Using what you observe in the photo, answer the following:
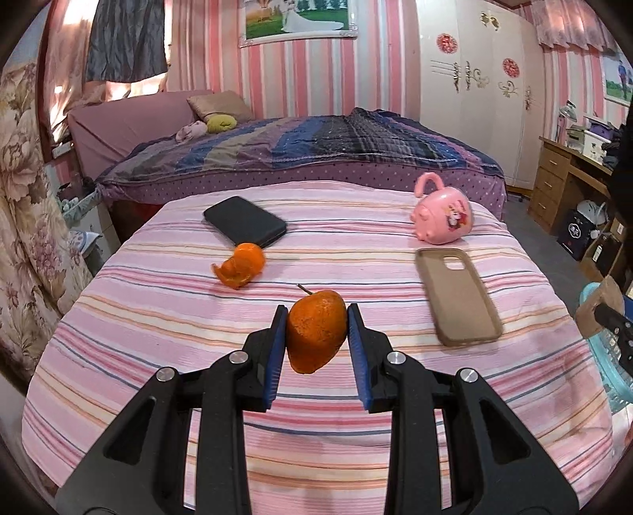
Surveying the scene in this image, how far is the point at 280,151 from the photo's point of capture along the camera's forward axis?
0.879m

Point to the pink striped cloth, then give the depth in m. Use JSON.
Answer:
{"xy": [158, 337], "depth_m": 0.204}

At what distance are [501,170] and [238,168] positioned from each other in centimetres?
108.7

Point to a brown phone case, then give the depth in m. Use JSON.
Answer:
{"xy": [459, 295], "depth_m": 0.236}

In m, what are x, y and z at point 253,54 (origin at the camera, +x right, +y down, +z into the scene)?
(-0.720, -2.261, 2.046)

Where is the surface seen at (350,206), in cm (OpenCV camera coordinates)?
(5.6, -7.7, 40.1)

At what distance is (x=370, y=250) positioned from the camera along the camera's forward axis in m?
0.317

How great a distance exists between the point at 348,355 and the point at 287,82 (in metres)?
2.879

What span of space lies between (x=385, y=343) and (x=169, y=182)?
1.119 meters

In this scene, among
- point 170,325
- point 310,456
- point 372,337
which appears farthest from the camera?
point 170,325

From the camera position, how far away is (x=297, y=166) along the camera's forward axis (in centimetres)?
84.5

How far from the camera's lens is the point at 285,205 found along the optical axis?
414mm

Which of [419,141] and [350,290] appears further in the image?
[419,141]

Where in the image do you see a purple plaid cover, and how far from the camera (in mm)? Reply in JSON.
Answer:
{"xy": [317, 147], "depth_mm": 878}

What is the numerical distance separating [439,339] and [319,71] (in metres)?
2.842

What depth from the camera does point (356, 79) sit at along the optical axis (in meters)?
2.170

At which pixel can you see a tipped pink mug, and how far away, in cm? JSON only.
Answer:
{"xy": [443, 222], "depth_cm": 29.2}

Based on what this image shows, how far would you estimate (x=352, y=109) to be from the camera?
237.8cm

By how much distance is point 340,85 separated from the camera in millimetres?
2229

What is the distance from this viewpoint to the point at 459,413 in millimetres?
51

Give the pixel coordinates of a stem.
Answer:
(304, 289)

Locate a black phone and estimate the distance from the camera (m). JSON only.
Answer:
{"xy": [244, 227], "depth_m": 0.352}

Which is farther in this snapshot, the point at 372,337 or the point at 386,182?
the point at 386,182
